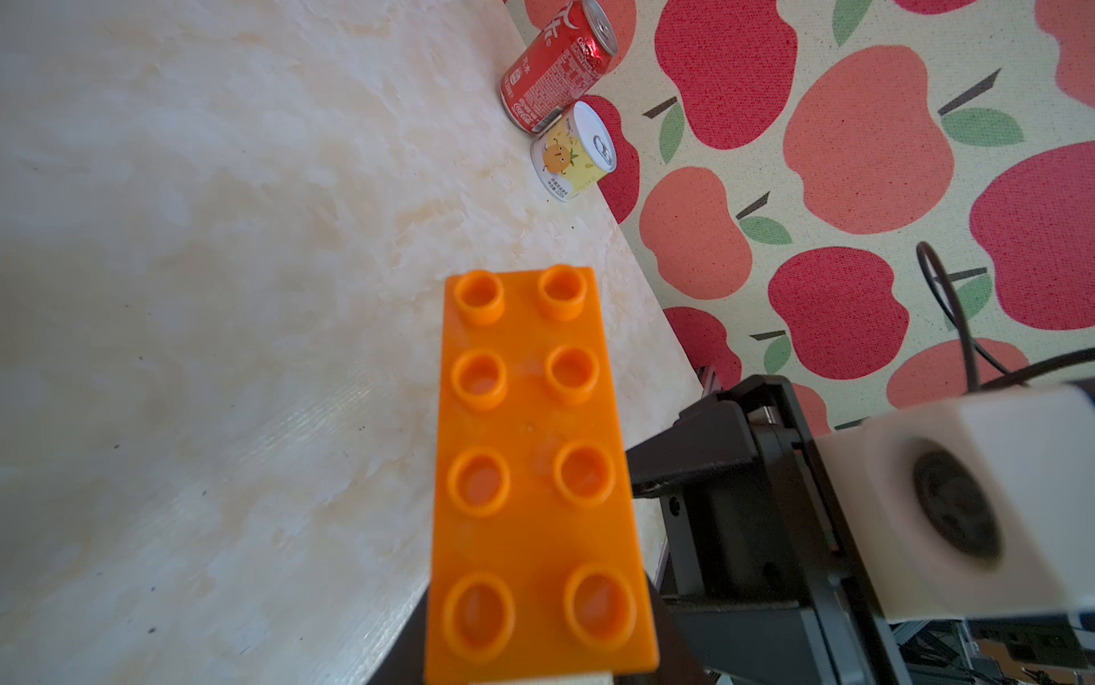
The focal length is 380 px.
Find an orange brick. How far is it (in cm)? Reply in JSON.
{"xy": [519, 319], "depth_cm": 7.4}
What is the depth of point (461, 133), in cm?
35.2
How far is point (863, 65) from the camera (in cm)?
41.1
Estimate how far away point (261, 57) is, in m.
0.233
